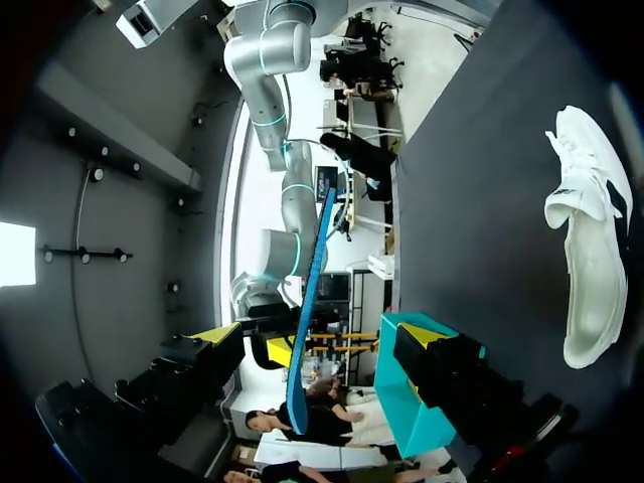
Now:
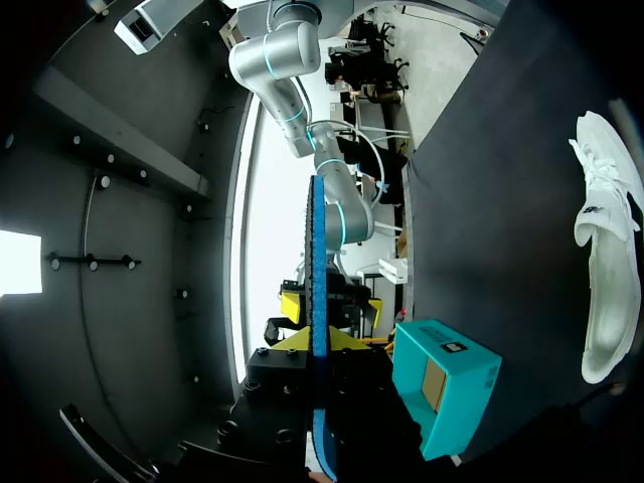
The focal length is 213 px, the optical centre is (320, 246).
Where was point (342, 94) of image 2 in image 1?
[336, 91]
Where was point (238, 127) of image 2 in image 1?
[232, 122]
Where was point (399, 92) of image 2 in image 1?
[393, 90]
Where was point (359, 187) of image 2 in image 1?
[350, 183]
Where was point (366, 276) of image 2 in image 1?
[355, 272]
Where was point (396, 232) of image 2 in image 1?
[386, 229]
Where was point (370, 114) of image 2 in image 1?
[363, 111]
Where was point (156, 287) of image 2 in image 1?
[147, 281]
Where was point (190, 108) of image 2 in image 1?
[184, 102]
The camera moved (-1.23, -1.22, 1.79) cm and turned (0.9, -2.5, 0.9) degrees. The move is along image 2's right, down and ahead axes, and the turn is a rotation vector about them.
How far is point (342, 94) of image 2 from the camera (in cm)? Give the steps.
In image 1: (336, 91)
Lens distortion: too large to triangulate
Depth ≈ 294.2 cm
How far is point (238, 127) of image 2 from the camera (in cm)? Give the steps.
In image 1: (232, 122)
Lens distortion: too large to triangulate
Depth ≈ 306.4 cm
